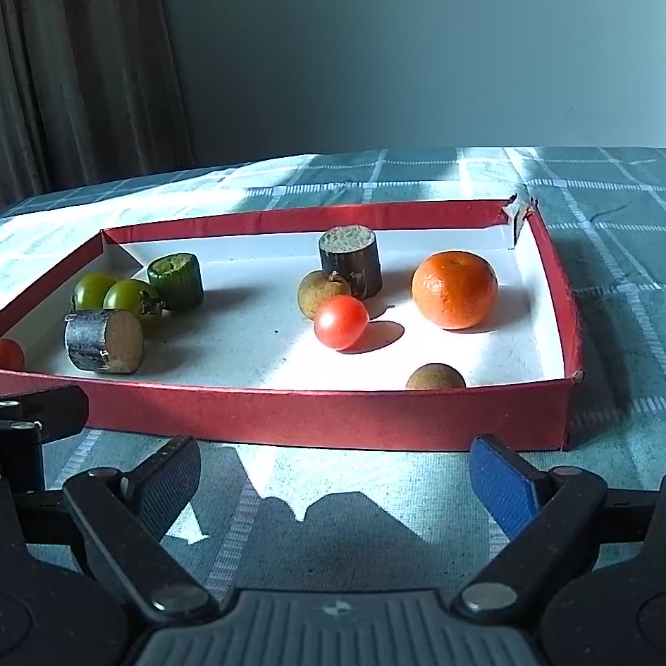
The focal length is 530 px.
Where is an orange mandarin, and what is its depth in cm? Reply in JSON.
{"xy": [454, 290], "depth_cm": 25.4}
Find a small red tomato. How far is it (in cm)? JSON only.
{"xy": [7, 353], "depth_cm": 26.4}
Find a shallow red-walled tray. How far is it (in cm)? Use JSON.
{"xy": [342, 415], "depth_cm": 19.1}
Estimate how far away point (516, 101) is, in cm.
98.0
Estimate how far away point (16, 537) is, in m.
0.064
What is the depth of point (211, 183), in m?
0.594
